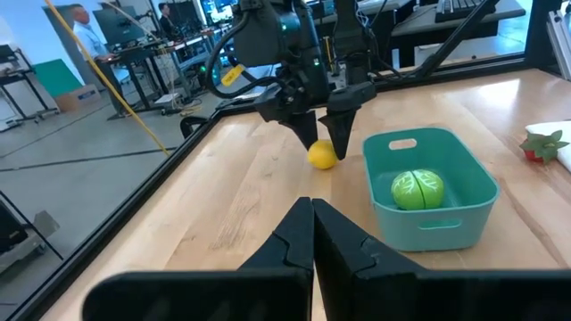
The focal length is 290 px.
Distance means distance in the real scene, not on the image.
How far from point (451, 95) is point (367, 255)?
607 millimetres

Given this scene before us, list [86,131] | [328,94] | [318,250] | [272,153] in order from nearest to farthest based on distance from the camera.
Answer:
[318,250]
[328,94]
[272,153]
[86,131]

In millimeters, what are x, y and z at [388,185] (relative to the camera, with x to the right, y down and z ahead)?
(127, 28, 363)

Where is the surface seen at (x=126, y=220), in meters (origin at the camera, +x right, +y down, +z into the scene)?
(-0.239, 0.085, 0.424)

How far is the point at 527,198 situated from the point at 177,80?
14.117 feet

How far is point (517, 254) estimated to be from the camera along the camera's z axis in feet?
0.817

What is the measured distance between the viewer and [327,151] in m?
0.413

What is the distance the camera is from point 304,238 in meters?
0.074

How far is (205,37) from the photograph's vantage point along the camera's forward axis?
175.11 inches

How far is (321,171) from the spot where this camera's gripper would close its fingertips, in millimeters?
323

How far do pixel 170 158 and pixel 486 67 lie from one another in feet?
2.252

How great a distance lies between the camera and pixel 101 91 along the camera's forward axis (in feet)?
17.364

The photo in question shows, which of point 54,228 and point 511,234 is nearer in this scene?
point 511,234

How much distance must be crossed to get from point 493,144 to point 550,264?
0.679 ft

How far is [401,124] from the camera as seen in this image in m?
0.508

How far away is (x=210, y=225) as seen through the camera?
37.8 cm

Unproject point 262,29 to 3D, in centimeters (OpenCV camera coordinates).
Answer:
(-2.6, -13.8, 29.8)

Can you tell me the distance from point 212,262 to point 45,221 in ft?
6.909

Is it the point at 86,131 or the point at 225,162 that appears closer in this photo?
the point at 225,162

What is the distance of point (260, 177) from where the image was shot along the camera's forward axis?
453 millimetres

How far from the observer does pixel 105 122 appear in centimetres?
423.0

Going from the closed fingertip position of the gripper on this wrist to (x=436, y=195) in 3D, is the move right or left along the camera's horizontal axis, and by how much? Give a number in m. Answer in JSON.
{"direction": "right", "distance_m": 0.139}

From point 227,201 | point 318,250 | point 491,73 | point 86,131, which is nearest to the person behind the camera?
point 318,250

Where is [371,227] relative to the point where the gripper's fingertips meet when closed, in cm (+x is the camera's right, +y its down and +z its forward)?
(8.1, 5.1, 20.4)

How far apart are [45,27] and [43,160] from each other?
9.701ft

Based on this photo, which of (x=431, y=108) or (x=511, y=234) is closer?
(x=511, y=234)

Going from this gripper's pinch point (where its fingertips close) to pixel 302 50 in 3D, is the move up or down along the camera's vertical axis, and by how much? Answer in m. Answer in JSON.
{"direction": "up", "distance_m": 0.157}
